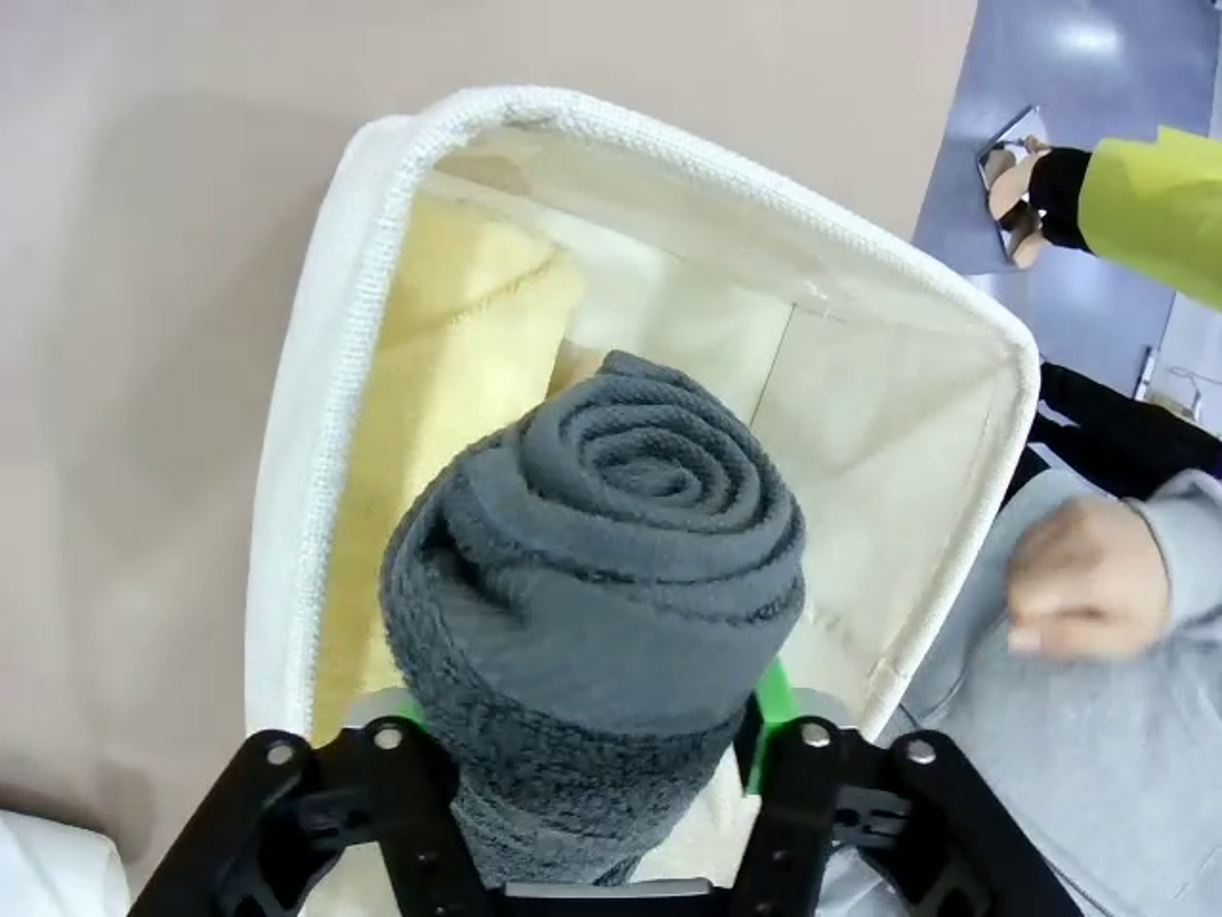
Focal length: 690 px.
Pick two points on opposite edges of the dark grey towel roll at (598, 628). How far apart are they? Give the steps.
Actual size ~ 7.1 cm
Endpoints: (438, 736), (793, 498)
Size in the image = sqrt((793 - 438)**2 + (736 - 498)**2) = 427 px
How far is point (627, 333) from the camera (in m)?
0.29
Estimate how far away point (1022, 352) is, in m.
0.20
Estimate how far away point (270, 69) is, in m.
0.19
